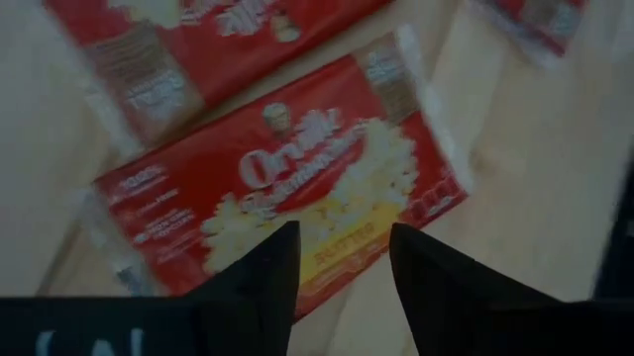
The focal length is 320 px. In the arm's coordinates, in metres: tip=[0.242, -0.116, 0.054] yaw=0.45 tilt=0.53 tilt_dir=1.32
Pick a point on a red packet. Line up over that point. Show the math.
Red packet: at (288, 193)
Spot straight below the gripper: (307, 226)
Offset right in the picture ≈ -0.009 m
Offset up in the picture ≈ 0.016 m
Picture right, in the arm's axes = (cos(yaw), sin(yaw)) = (cos(0.45), sin(0.45)) = (0.900, 0.435)
Picture up, in the arm's axes = (-sin(yaw), cos(yaw)) = (-0.435, 0.900)
Move = offset right * picture right + offset up * picture up = -0.009 * (0.900, 0.435) + 0.016 * (-0.435, 0.900) = (-0.015, 0.010) m
New position = tip + move = (0.242, -0.116) + (-0.015, 0.010) = (0.227, -0.106) m
Length of the move = sqrt((-0.015)^2 + 0.010^2) = 0.018 m
Already lined up (within 0.02 m)? 0.018 < 0.02, so yes
